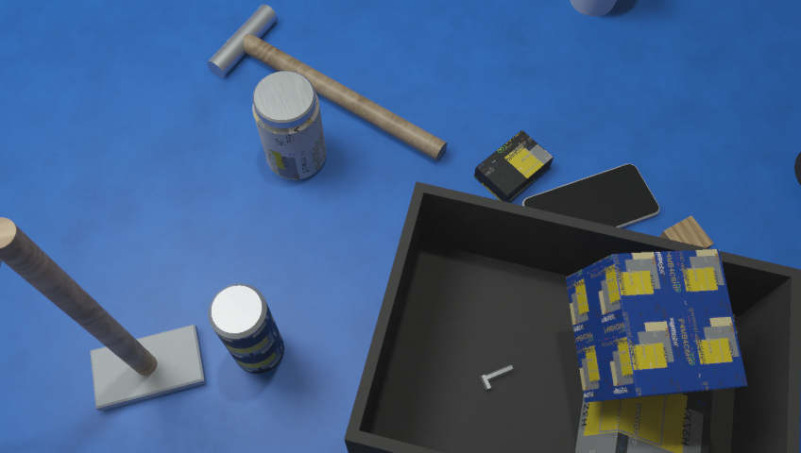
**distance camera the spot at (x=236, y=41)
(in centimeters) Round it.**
Approx. 93 cm.

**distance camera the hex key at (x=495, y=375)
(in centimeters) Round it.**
Approx. 77 cm.

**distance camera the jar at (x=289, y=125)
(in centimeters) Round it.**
Approx. 77 cm.

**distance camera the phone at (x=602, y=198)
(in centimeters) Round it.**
Approx. 86 cm.

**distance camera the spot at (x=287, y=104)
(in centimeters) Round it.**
Approx. 78 cm.

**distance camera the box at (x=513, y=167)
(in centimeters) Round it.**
Approx. 86 cm.

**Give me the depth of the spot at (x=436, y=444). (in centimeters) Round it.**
Approx. 75 cm.

